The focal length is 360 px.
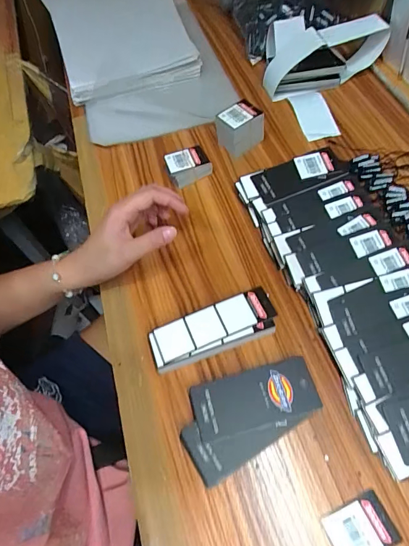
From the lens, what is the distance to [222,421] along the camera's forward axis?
0.313 m

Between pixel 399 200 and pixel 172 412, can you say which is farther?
pixel 399 200

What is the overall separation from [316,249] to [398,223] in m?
0.117

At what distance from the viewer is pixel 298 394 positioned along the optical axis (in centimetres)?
32.1

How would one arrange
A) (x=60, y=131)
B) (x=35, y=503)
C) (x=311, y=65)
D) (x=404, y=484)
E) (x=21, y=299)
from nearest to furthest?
(x=35, y=503)
(x=404, y=484)
(x=21, y=299)
(x=311, y=65)
(x=60, y=131)

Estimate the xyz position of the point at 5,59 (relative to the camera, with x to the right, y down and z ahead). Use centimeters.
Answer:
(-35.9, -38.5, 66.0)

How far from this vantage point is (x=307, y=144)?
1.691 ft

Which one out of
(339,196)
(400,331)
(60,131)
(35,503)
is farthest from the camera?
(60,131)

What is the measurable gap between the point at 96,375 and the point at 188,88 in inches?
18.68

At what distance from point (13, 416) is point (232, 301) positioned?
0.207m

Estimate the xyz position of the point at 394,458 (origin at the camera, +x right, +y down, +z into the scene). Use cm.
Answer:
(15.9, 15.5, 30.1)

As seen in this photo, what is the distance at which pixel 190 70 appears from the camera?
1.955 feet

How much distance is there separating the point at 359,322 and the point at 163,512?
0.798ft

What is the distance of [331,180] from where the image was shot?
0.431m

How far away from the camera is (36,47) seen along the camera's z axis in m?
1.133

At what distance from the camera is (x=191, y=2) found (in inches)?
31.99

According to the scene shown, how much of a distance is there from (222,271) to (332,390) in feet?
0.558

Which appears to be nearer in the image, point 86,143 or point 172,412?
point 172,412

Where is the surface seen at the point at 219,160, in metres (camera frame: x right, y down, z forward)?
(0.020, -0.151, 0.485)

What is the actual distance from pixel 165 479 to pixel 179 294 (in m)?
0.181

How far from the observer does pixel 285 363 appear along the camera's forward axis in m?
0.333

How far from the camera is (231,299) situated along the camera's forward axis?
0.366 m

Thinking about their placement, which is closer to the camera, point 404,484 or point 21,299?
point 404,484
